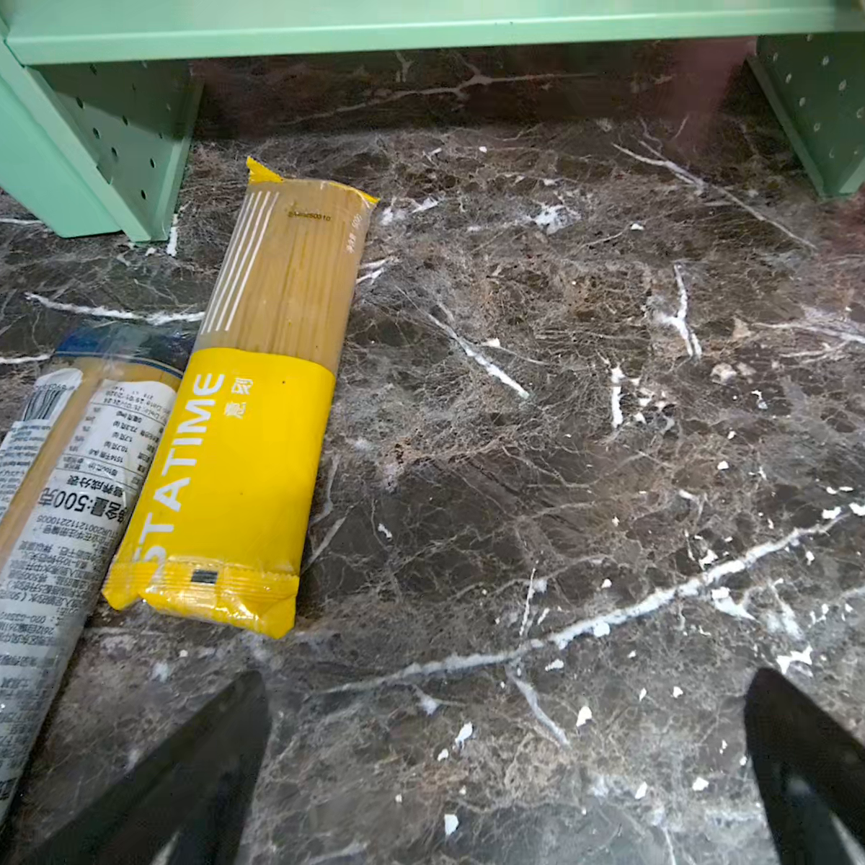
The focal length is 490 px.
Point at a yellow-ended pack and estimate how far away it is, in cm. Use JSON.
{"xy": [207, 560], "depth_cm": 21.8}
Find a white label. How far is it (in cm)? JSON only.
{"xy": [24, 440], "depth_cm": 23.9}
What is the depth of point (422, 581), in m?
0.246
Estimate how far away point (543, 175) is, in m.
0.374
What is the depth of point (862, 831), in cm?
6.5
